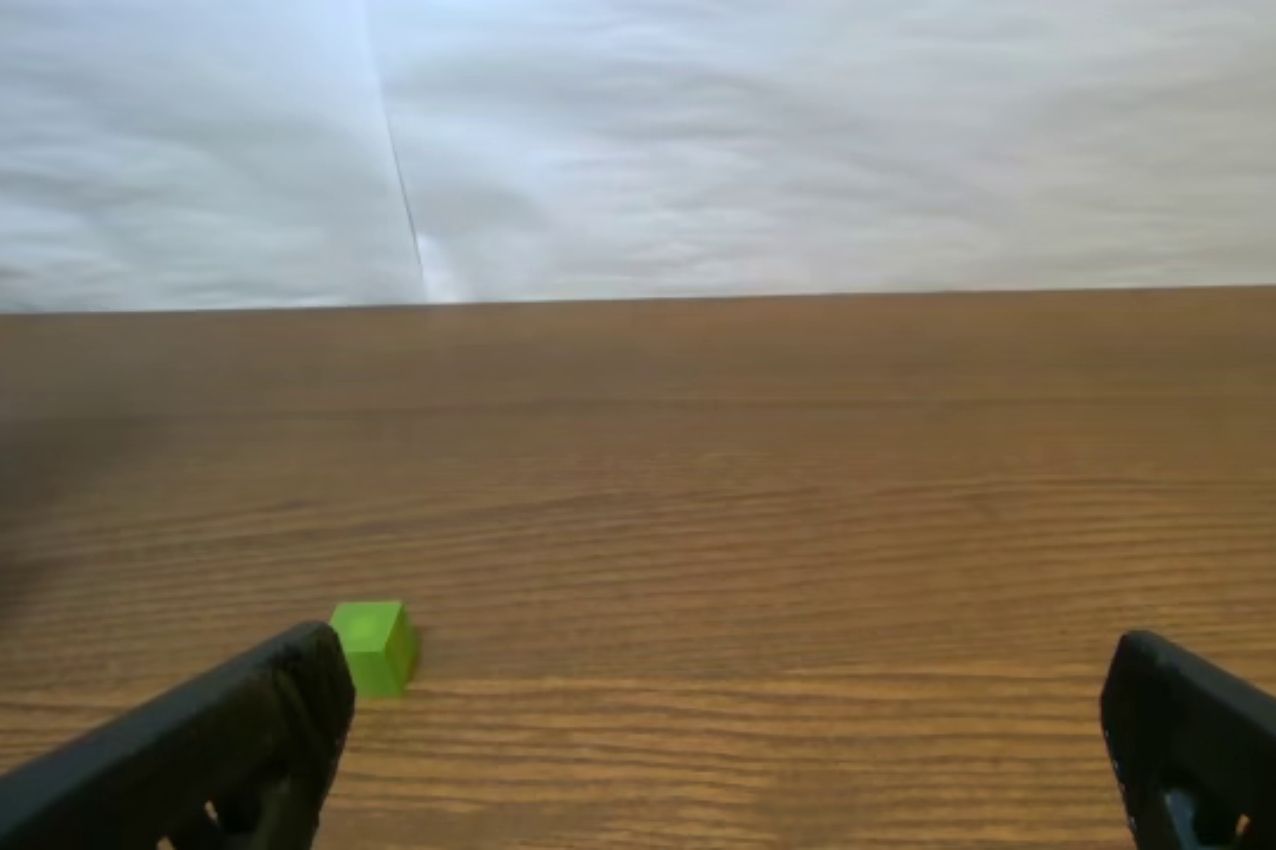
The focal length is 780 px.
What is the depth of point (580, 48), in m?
0.54
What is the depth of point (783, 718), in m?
0.29
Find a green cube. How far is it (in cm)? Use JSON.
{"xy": [372, 624], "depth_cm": 30.4}
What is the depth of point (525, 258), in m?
0.62
